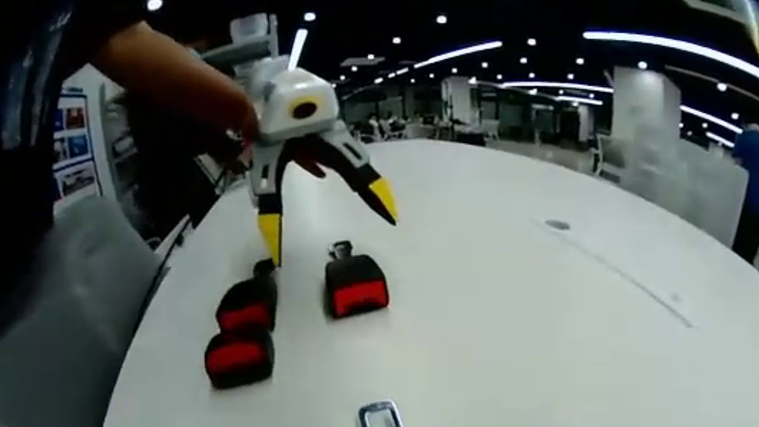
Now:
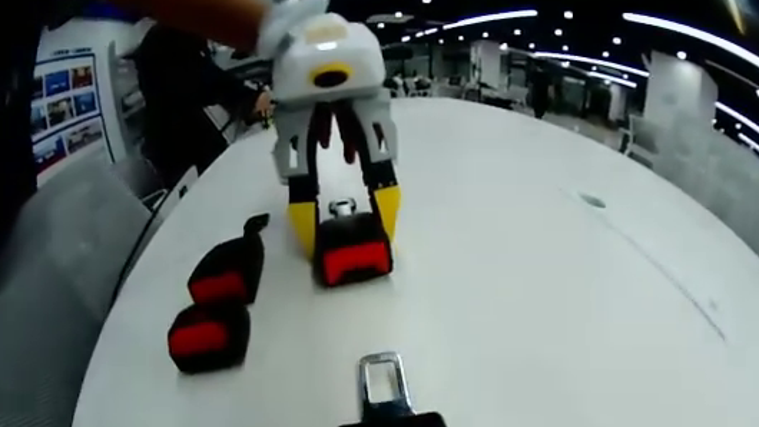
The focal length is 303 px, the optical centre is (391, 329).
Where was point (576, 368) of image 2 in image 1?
[548, 360]
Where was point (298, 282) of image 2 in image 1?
[311, 314]
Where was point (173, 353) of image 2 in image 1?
[210, 369]
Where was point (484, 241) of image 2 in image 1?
[464, 270]
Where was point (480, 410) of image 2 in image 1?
[471, 397]
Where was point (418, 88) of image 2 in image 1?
[394, 129]
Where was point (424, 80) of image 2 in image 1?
[399, 122]
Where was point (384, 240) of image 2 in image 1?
[380, 277]
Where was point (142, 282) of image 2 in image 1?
[159, 319]
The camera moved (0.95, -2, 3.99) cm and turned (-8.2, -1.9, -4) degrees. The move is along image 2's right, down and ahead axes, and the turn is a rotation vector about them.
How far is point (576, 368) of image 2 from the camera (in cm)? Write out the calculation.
Match in image 1: (548, 360)
Lens distortion: too large to triangulate
Depth: about 15.1 cm
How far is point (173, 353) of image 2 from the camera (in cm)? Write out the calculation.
Match in image 1: (210, 369)
Lens distortion: too large to triangulate
Depth: about 14.6 cm
